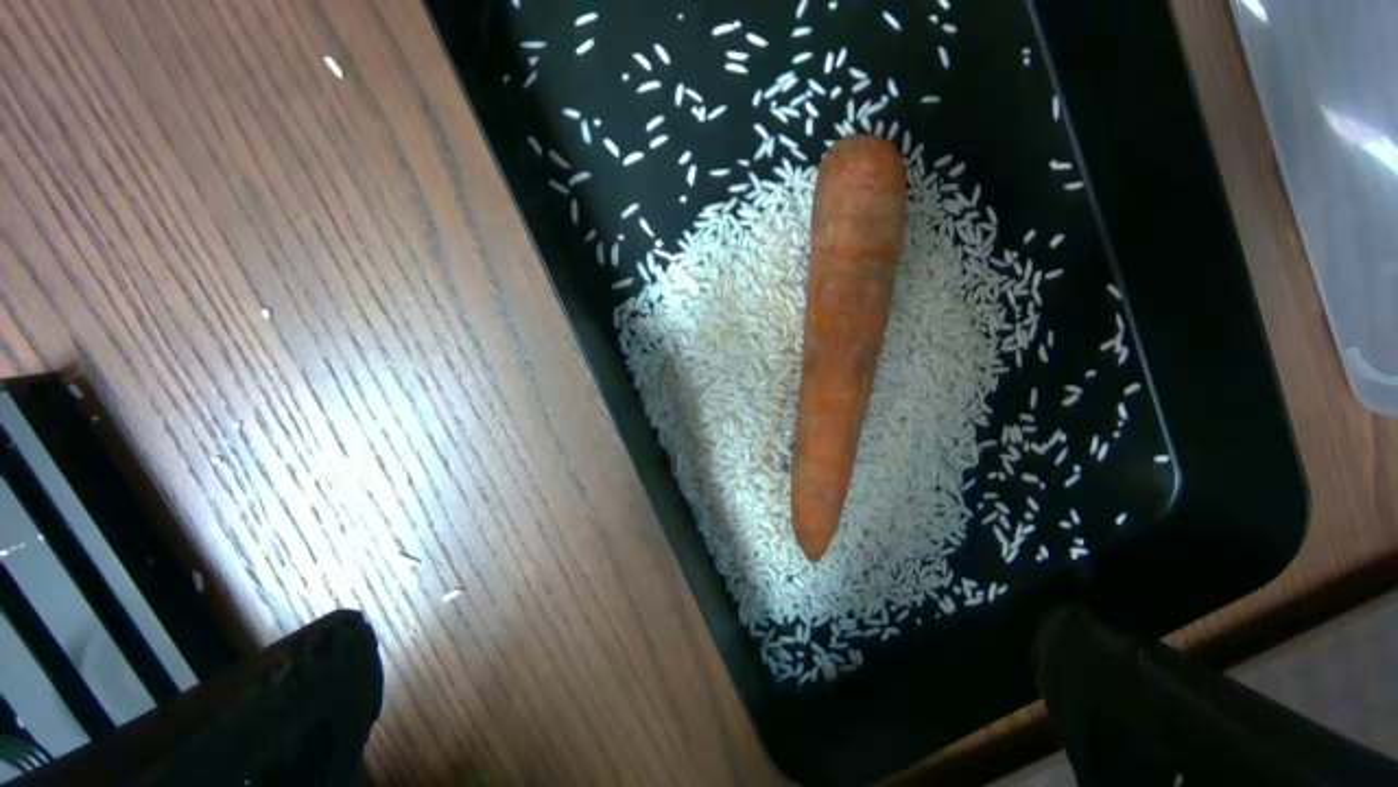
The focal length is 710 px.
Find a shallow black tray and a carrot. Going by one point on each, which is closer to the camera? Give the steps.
Shallow black tray: pixel (1211, 538), depth ≈ 24.4 cm
Carrot: pixel (861, 184), depth ≈ 20.2 cm
Comparison: 20.2 < 24.4
Answer: carrot
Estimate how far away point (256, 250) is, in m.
0.21
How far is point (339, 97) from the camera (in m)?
0.21
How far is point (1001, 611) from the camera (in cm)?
25.3
